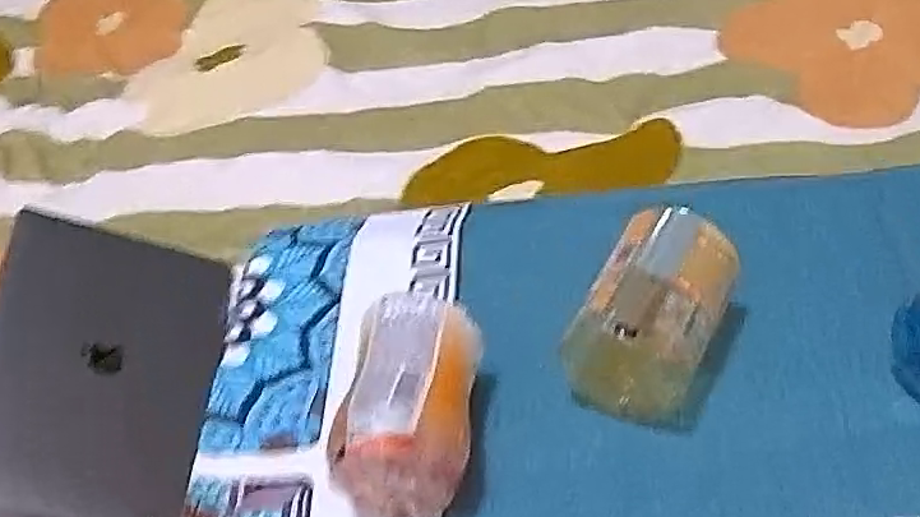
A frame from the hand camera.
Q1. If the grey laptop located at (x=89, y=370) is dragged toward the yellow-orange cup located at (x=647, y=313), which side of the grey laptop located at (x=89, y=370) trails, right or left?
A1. Left.

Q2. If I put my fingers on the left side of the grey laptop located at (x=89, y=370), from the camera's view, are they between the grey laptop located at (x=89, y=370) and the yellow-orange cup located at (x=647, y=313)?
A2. No.

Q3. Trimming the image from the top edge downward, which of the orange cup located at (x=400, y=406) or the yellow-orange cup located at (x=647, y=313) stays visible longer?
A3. The orange cup.

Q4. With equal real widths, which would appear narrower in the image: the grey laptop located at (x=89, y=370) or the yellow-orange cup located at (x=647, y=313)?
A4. The grey laptop.

